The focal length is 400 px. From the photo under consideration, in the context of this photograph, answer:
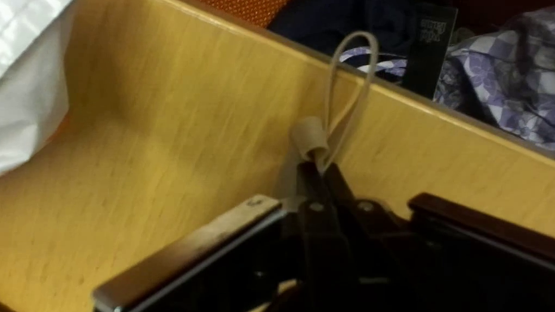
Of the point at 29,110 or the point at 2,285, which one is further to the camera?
the point at 2,285

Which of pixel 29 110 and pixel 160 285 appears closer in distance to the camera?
pixel 160 285

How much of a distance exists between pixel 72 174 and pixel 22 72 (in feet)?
0.27

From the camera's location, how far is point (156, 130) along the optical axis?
0.17 metres

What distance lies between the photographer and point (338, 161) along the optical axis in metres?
0.17

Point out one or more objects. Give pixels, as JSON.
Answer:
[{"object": "tan rubber band", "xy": [309, 136]}]

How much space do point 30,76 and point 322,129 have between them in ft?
0.35

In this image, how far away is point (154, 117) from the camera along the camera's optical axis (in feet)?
0.56

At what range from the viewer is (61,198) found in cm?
18.7

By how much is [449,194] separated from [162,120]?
0.420 ft

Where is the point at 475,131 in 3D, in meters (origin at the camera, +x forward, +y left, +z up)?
(0.168, -0.080, 0.010)

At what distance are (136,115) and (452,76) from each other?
0.30m

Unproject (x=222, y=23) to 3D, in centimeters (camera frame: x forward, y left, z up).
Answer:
(15.5, 2.2, 5.2)

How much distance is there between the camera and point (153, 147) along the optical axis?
175 millimetres

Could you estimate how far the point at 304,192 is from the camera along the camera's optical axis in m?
0.14

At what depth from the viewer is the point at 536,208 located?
179 millimetres

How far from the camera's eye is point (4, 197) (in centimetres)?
18.8

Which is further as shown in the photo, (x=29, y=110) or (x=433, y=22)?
(x=433, y=22)
